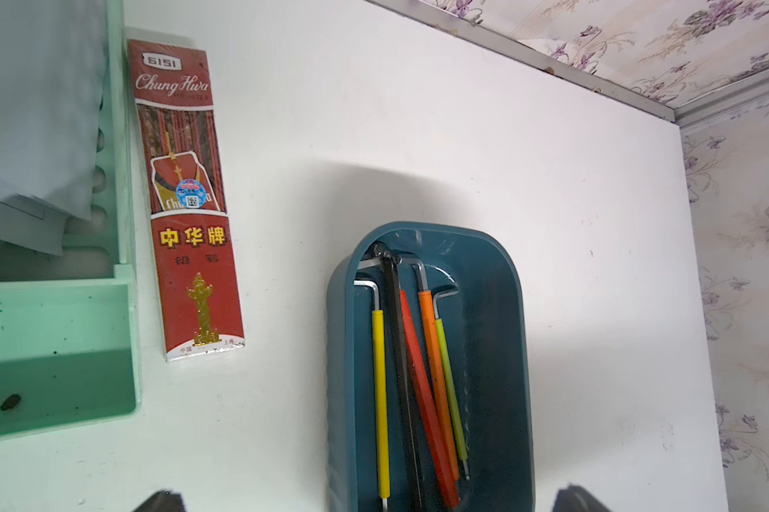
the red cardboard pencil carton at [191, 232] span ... 7.6 in
